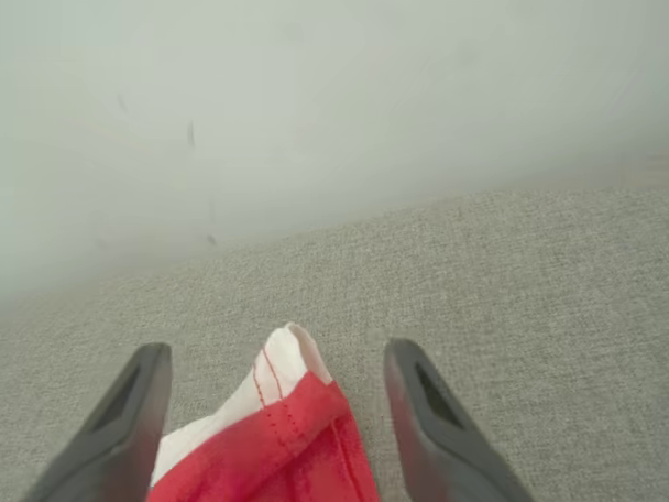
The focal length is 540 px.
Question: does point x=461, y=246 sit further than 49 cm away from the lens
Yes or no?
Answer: No

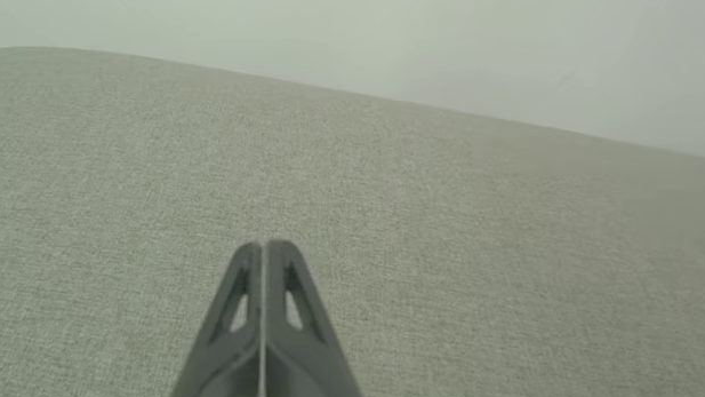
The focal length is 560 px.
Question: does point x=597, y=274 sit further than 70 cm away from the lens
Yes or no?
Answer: No

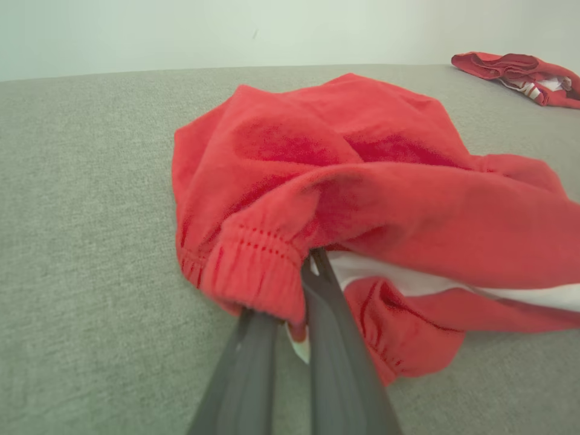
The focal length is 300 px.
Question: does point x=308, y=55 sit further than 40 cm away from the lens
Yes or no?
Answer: Yes

